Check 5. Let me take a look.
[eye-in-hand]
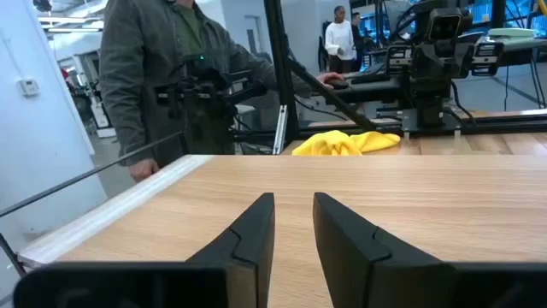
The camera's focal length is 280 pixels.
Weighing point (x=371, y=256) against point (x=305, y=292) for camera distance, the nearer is point (x=371, y=256).
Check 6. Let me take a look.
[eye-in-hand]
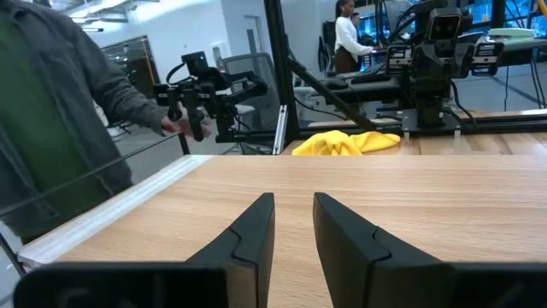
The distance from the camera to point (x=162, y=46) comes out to 4063 mm.
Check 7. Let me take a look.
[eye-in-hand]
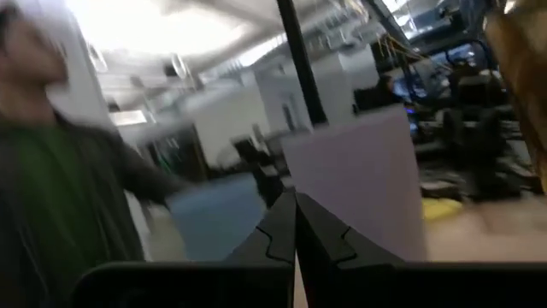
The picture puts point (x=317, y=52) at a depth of 4893 mm.
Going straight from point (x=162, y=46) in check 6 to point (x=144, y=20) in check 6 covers 416 mm.
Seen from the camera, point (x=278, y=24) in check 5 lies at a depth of 686 mm.
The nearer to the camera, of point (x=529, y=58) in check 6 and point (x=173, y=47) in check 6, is point (x=529, y=58) in check 6.
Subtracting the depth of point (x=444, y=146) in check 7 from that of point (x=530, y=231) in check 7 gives -567 mm.
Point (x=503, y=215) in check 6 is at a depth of 152 mm.
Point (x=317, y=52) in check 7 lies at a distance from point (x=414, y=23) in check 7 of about 1570 mm.
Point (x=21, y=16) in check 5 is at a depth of 1607 mm.
